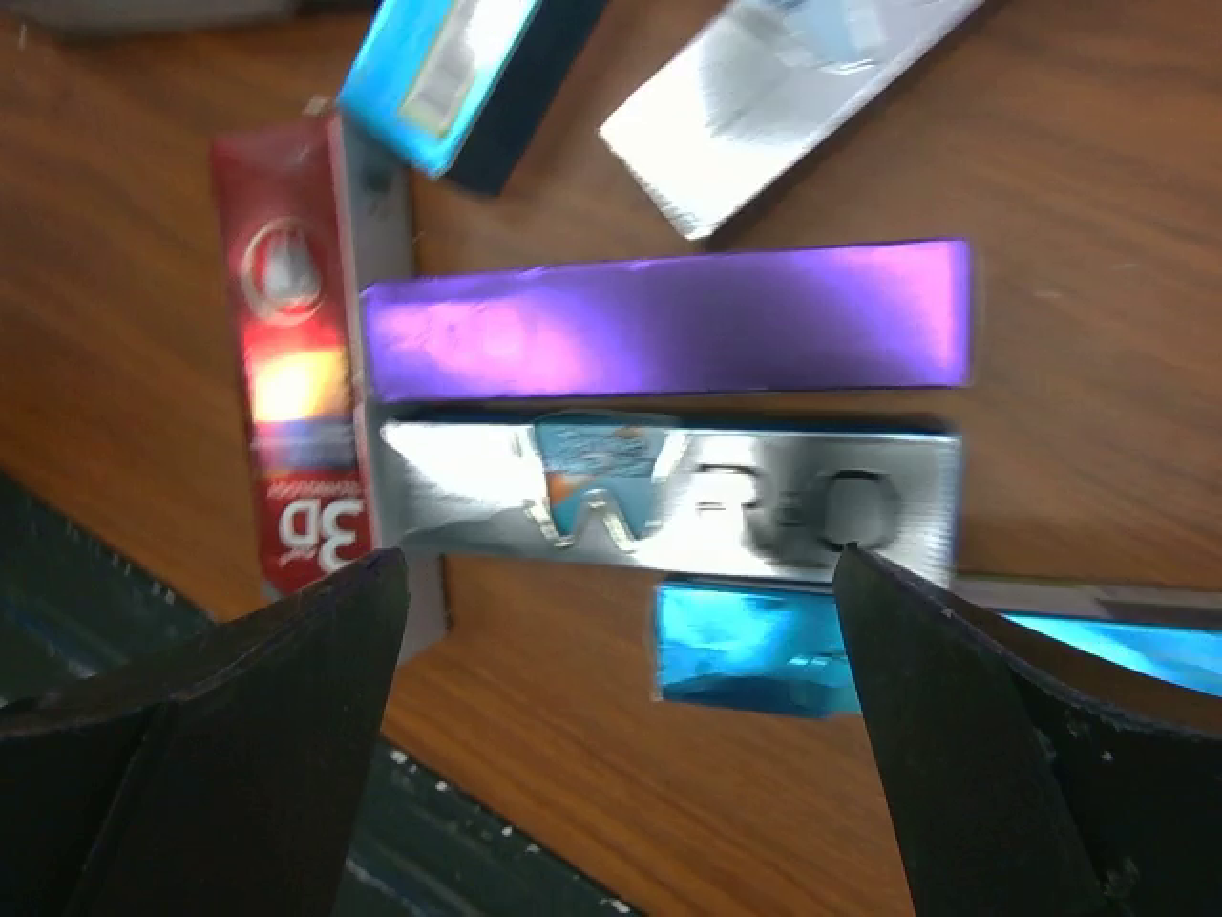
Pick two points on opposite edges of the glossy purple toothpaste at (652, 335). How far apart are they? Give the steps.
Actual size ≈ 18.8 cm
Opposite edges: (363, 358), (970, 310)
Size in the image = √((970 - 363)² + (358 - 310)²) = 609 px
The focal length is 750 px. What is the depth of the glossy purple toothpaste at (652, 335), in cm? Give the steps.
Distance from the camera = focal length × actual size / size in the image = 750 × 18.8 / 609 = 23.2 cm
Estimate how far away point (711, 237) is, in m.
0.261
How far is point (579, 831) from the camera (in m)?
0.314
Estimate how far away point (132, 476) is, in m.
0.347
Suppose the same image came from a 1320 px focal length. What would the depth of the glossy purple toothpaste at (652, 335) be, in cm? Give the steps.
Distance from the camera = focal length × actual size / size in the image = 1320 × 18.8 / 609 = 40.7 cm
